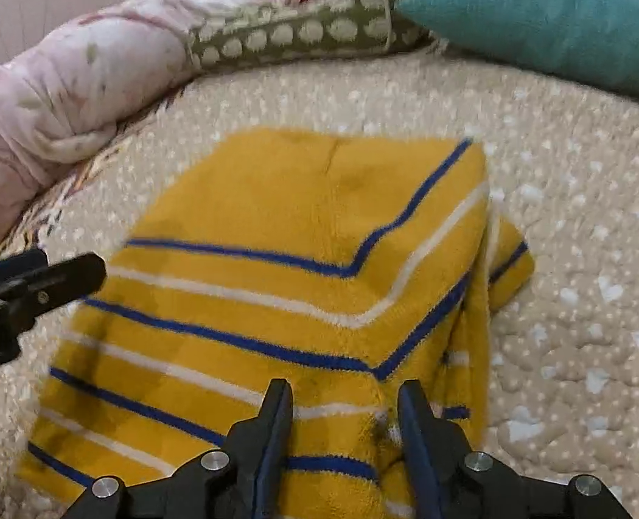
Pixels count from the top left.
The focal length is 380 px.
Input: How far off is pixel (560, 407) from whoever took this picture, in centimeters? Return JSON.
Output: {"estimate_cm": 13.9}
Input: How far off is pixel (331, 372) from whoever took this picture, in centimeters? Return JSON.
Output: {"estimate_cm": 12.7}
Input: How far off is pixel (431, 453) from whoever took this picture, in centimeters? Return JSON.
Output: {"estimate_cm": 7.7}
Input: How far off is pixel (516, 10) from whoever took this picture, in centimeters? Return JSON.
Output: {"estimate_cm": 31.5}
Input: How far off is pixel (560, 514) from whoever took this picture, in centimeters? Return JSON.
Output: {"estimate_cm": 5.4}
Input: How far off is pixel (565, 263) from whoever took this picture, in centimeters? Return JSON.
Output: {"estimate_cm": 19.0}
